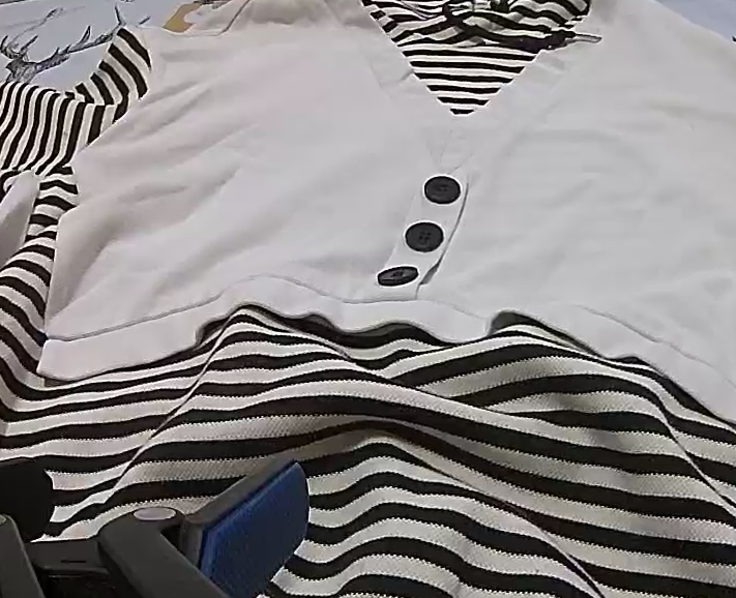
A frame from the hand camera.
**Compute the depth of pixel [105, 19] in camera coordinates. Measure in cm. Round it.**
Measured from the camera, pixel [105, 19] is 72 cm away.

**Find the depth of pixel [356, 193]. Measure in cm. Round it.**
The camera sees pixel [356, 193] at a depth of 44 cm.

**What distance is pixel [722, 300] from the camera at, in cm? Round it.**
The distance between the lens and pixel [722, 300] is 35 cm.

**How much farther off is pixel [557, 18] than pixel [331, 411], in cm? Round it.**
Along the optical axis, pixel [557, 18] lies beyond pixel [331, 411] by 27 cm.

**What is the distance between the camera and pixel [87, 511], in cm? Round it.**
The camera sees pixel [87, 511] at a depth of 30 cm.

